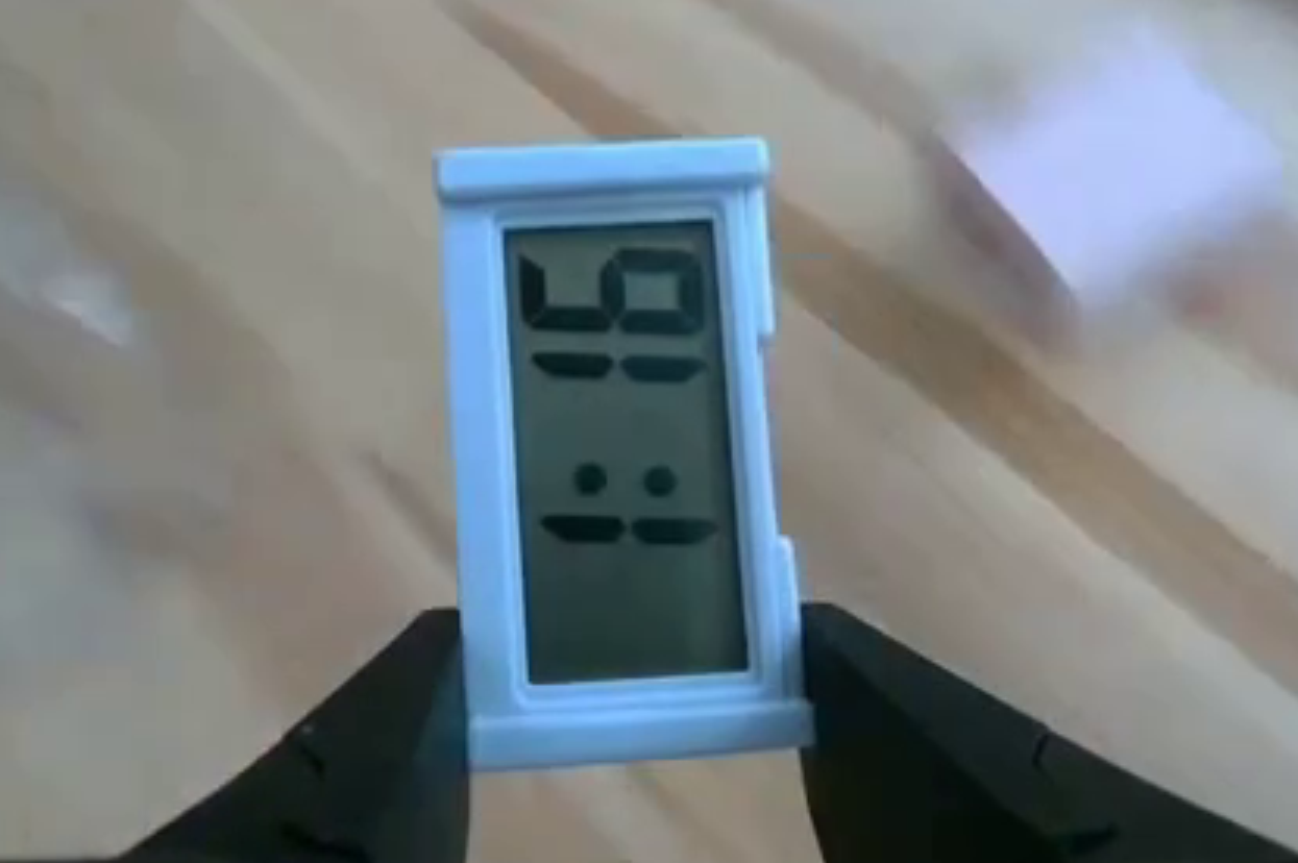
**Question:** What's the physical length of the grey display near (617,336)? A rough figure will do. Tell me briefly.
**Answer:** Approximately 4 cm.

